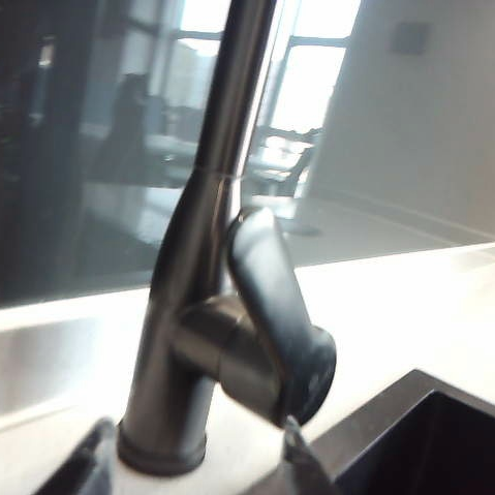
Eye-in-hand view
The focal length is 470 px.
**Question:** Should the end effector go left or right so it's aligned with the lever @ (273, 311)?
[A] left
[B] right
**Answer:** B

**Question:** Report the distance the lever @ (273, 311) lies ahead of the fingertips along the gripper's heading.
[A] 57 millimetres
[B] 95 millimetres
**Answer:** A

